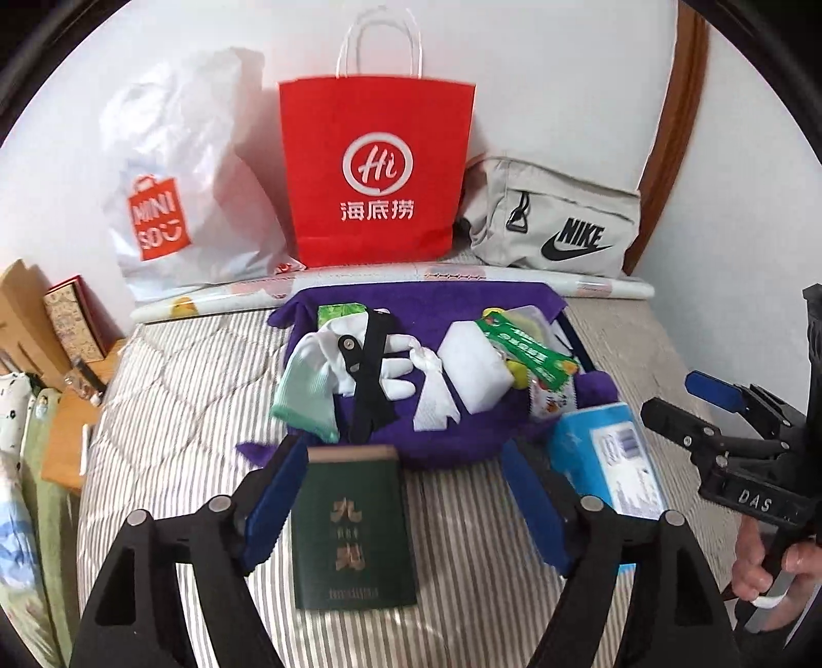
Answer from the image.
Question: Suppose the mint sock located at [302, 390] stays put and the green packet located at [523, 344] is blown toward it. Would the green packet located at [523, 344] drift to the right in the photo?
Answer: no

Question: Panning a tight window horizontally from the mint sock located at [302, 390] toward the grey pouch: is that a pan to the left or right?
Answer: right

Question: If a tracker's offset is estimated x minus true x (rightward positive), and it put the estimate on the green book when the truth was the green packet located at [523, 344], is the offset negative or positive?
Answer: negative

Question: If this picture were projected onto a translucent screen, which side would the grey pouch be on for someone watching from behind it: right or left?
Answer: left

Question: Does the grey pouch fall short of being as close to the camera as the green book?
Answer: yes

